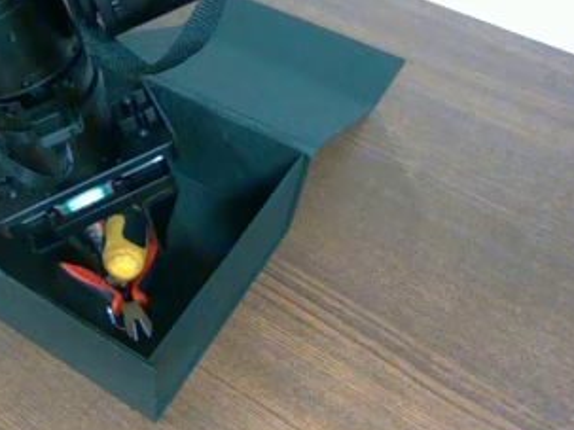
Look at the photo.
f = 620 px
<question>Can you tell how far point (161, 283) is from the camera? A rough figure will do. Don't use digits.</question>
<answer>Sixteen inches.</answer>
<question>What's the z-distance of point (538, 351) from the camera? A rough figure will do. Don't use digits.</question>
<answer>Seventeen inches.</answer>
<question>So how far away from us is point (406, 387) in this picture? A rough figure will do. Don't use digits.</question>
<answer>Sixteen inches.</answer>
<question>Is point (521, 245) more remote from the camera than point (249, 415)?</question>
<answer>Yes.</answer>
<question>Which of point (317, 59) or point (192, 315) is the shorter distance from the camera?</question>
<answer>Point (192, 315).</answer>
<question>Quick check: how far is point (249, 415) from point (406, 387)? A rough figure will do. Don't use digits.</question>
<answer>Four inches.</answer>
